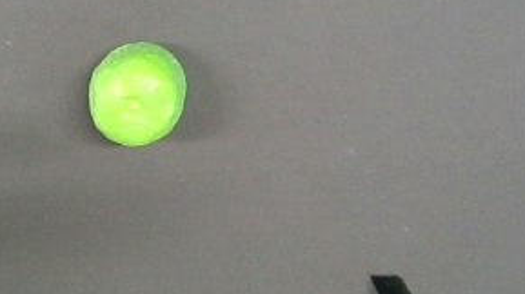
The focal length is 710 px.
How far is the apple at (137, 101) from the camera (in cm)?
52.1
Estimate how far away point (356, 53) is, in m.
0.572
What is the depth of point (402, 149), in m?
0.585
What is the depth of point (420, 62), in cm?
57.4
